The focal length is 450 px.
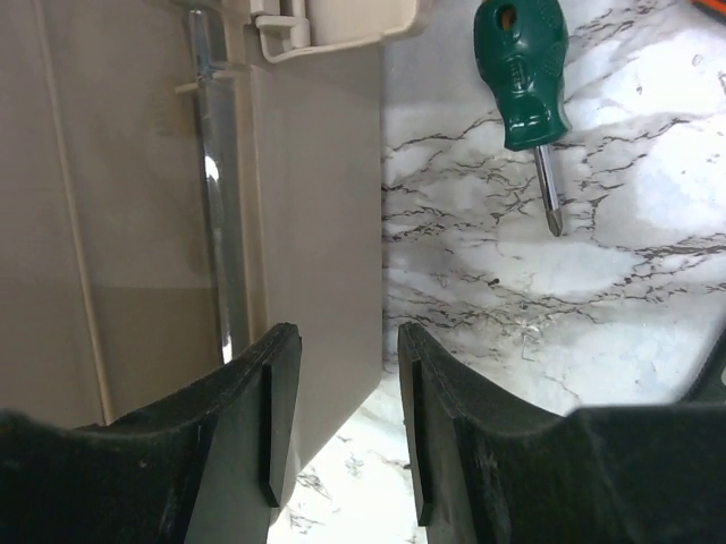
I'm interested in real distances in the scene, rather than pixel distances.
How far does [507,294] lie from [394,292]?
0.202 ft

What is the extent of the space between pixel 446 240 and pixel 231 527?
0.559 feet

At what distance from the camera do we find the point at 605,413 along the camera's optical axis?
3.4 cm

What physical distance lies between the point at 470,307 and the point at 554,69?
112 mm

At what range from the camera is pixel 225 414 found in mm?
75

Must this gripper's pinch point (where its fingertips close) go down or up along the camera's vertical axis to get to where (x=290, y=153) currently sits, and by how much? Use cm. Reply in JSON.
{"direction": "up", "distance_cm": 6.1}

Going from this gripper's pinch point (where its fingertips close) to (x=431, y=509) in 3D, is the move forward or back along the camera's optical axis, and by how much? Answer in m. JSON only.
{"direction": "back", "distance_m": 0.061}

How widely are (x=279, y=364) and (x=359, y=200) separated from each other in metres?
0.109

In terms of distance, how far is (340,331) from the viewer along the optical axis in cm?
20.6

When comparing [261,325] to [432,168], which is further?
[432,168]

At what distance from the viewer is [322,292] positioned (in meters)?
0.185

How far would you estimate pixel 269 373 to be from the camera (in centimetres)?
10.3

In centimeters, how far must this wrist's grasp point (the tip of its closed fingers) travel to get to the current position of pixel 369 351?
9.3

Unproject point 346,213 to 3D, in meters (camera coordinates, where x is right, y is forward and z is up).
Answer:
(-0.009, 0.195, 0.027)

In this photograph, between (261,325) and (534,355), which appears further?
(534,355)

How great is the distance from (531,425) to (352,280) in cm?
14.9

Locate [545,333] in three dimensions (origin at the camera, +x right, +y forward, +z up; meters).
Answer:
(0.083, 0.206, -0.028)

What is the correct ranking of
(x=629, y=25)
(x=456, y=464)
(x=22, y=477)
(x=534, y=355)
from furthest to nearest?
(x=534, y=355)
(x=629, y=25)
(x=456, y=464)
(x=22, y=477)

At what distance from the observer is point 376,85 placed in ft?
0.685

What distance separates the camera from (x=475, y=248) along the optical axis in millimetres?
216

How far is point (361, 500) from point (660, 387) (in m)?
0.192

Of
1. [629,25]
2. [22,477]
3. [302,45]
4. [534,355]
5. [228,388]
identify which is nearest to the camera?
[22,477]

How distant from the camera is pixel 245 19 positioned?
0.124 meters

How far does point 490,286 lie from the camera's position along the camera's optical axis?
215 mm

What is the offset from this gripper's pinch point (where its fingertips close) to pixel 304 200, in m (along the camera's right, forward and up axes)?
(-0.016, 0.014, 0.047)

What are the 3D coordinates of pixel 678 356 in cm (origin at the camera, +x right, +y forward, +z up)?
(12.7, 17.9, -3.3)

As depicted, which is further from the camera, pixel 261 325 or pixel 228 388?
pixel 261 325
